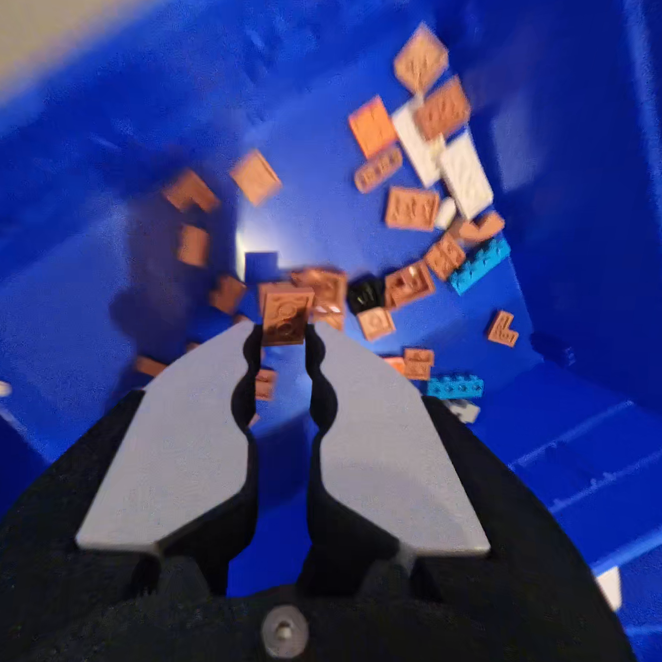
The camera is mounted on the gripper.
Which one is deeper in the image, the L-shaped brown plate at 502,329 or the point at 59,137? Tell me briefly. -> The L-shaped brown plate at 502,329 is further.
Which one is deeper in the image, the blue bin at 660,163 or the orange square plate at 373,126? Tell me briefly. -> The orange square plate is further.
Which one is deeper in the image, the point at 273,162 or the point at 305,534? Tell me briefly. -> The point at 305,534 is further.
